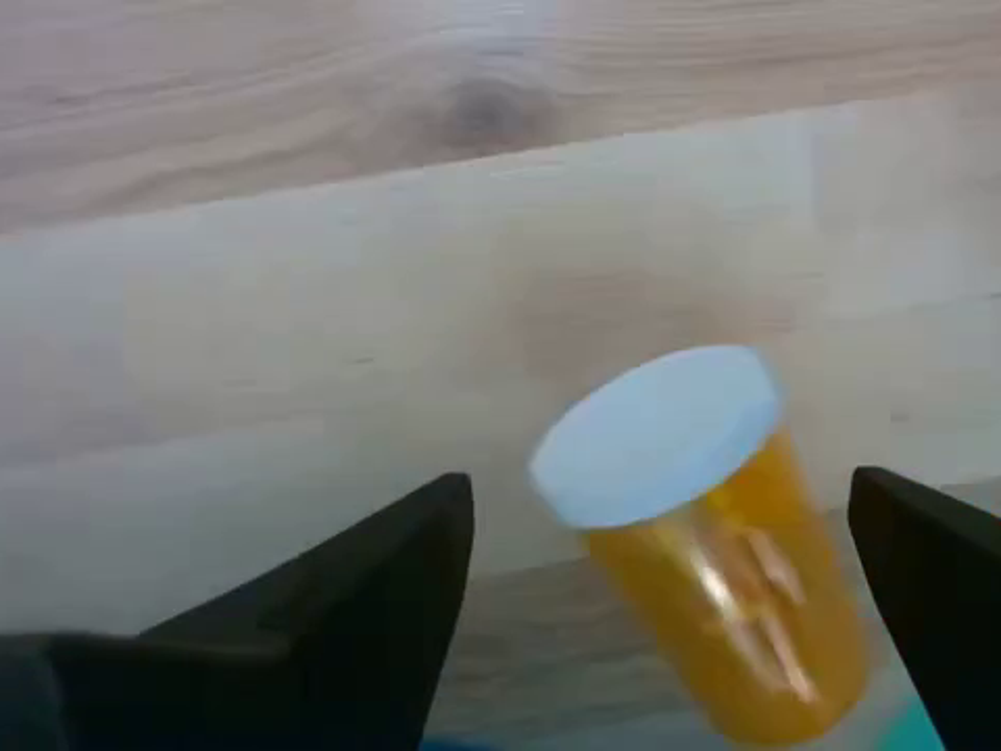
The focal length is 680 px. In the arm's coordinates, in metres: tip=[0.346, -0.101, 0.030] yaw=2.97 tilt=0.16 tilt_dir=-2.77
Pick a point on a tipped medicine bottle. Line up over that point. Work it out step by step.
Tipped medicine bottle: pixel (705, 530)
Going straight down, the gripper lands at: (631, 446)
Gap right in the picture: about 0.011 m
Gap up in the picture: about -0.009 m
Picture right, in the arm's axes = (cos(yaw), sin(yaw)) = (cos(2.97), sin(2.97)) = (-0.985, 0.171)
Picture up, in the arm's axes = (-sin(yaw), cos(yaw)) = (-0.171, -0.985)
Move = gap right * picture right + gap up * picture up = 0.011 * (-0.985, 0.171) + (-0.009) * (-0.171, -0.985) = (-0.009, 0.011) m
New position = tip + move = (0.346, -0.101) + (-0.009, 0.011) = (0.337, -0.090) m
Length of the move = sqrt((-0.009)^2 + 0.011^2) = 0.014 m
Lined up to begin with (within 0.02 m)? 0.014 < 0.02, so yes
